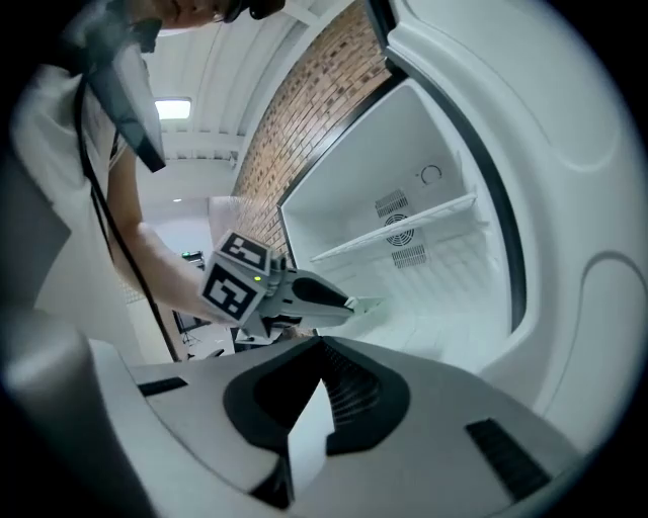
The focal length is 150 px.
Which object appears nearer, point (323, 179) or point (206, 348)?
point (323, 179)

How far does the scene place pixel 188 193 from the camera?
5.246 ft

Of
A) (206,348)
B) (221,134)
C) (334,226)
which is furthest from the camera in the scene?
(206,348)

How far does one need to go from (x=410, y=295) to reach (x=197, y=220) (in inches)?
180.83

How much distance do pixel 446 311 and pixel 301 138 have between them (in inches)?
39.94

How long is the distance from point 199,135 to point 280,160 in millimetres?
1385

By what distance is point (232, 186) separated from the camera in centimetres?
191.9

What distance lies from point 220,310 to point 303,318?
90mm

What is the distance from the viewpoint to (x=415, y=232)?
321 mm

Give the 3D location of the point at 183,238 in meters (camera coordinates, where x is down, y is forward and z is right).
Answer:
(-0.440, 3.069, -3.424)

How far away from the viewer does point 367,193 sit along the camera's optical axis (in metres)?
0.376

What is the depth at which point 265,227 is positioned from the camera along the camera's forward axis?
1317 millimetres

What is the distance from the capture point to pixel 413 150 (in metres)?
0.228

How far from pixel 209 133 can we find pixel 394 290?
7.720ft

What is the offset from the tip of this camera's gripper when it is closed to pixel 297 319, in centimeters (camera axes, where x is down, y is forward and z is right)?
(2.3, 6.6, -2.0)

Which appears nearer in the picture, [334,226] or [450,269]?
[450,269]

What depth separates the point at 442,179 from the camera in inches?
9.72

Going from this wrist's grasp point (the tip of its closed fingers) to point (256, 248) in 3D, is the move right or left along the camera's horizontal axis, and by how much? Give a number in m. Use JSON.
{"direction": "left", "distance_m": 0.066}

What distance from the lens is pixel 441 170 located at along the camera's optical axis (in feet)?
0.796

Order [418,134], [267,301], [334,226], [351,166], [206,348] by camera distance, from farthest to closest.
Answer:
[206,348] > [334,226] > [351,166] > [418,134] > [267,301]

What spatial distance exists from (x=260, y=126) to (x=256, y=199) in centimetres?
69.3

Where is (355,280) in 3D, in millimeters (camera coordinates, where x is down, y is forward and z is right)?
(78, 463, 111)

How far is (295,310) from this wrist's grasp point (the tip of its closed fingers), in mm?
62

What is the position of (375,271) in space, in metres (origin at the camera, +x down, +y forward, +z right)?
(0.047, 0.434, 0.162)

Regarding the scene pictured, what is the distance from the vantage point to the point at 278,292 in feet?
0.566

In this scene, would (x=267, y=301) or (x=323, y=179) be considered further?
(x=323, y=179)

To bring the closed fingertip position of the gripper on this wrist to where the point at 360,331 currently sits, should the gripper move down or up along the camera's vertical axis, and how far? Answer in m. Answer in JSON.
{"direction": "down", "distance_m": 0.161}
